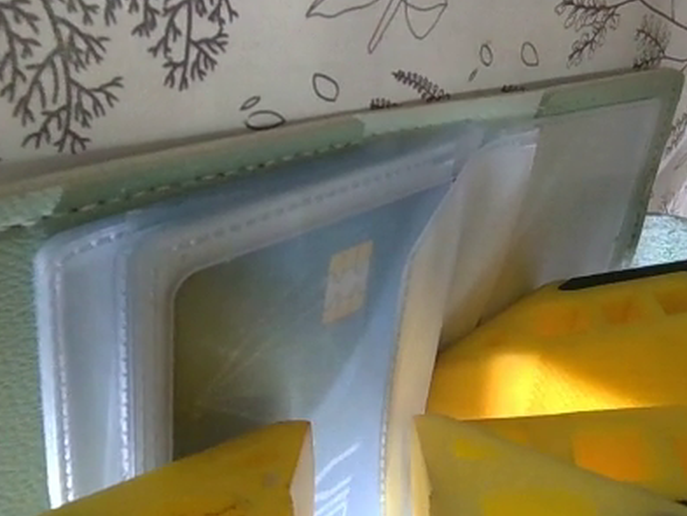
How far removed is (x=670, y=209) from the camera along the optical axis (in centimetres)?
20.4

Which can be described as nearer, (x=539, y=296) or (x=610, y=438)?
(x=610, y=438)

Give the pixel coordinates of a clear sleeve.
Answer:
[240,244]

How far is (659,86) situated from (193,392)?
0.419 feet

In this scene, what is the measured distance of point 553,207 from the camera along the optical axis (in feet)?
0.461

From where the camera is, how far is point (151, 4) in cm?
7.0

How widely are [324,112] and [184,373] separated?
39 millimetres

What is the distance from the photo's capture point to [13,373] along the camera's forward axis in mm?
75

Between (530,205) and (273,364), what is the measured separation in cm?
6.8

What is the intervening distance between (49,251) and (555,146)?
0.096 meters

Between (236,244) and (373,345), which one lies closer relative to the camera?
(236,244)

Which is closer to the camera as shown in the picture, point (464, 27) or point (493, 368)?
point (464, 27)

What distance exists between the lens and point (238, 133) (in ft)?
0.278

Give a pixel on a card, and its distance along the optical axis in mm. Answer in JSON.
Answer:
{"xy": [257, 326], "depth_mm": 85}

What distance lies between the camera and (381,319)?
0.104 m

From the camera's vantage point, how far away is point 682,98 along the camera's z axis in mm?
174

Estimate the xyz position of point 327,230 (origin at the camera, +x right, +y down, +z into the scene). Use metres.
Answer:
(-0.002, -0.004, 0.087)

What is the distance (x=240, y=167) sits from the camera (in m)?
0.084

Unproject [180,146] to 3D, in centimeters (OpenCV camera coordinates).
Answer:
(-1.9, -1.3, 8.0)
